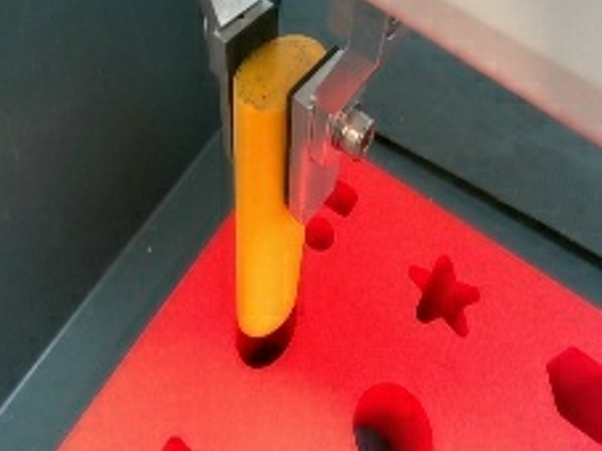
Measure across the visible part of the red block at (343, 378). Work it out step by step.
Real span: about 23.9 cm
Edge pixels: (112, 378), (592, 378)
Span in pixels = 592 - 112 = 480 px
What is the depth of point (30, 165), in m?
0.225
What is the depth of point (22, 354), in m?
0.245
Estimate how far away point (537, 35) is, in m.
0.062
